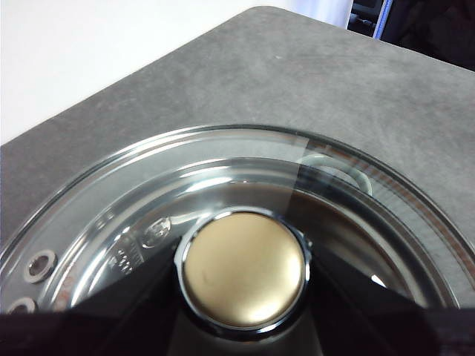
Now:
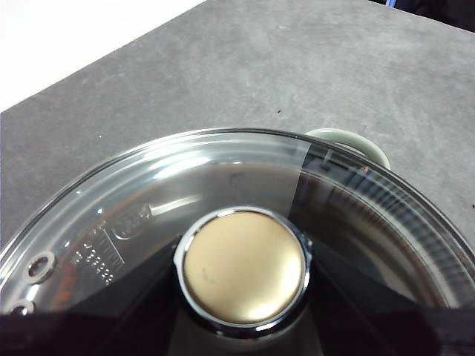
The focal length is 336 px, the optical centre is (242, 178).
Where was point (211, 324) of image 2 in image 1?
moved
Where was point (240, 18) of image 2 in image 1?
[241, 48]
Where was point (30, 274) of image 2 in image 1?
moved
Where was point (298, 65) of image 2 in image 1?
[294, 92]
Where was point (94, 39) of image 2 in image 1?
[108, 67]
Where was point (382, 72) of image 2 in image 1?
[369, 99]
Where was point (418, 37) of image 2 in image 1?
[401, 68]
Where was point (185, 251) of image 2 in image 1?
moved
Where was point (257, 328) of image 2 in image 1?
moved
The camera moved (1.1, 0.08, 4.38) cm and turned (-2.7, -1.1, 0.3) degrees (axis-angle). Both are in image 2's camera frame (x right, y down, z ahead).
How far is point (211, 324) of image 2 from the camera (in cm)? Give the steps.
Same point in image 1: it moved, so can't triangulate
Depth: about 9.6 cm
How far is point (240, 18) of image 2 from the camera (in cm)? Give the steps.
Same point in image 1: (241, 48)
Lens distortion: small
With the camera's turn undone = (241, 48) rotated by (2.7, 1.1, -0.3) degrees = (247, 29)
Disparity in y = 29 - 18 = 11 px
Pixels from centre = 29 - 178 = -149 px
Depth = (focal length * move down - pixels from centre * move ahead) / disparity = (336 * 0.08 - (-149) * 4.38) / 11 = (26.88 - (-652.62)) / 11 = 679.5 / 11 = 61.8 cm
